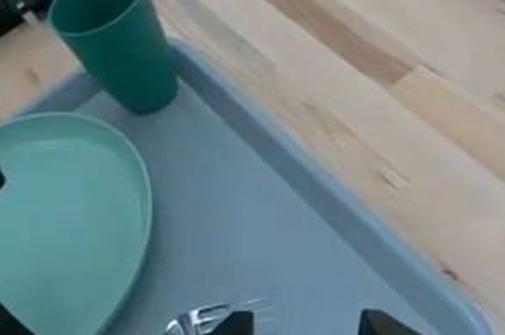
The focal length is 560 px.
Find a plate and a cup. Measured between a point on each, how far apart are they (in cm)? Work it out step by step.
Plate: at (55, 235), depth ≈ 44.7 cm
Cup: at (120, 57), depth ≈ 42.7 cm
Offset across the image ≈ 14.9 cm
Depth offset = 44.7 - 42.7 = 2.0 cm
Straight-line distance = √(offset across the image² + depth offset²) = √(14.9² + 2.0²) = 15.0 cm
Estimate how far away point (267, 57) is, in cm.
49.1
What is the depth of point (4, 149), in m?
0.500
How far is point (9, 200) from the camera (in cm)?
47.9
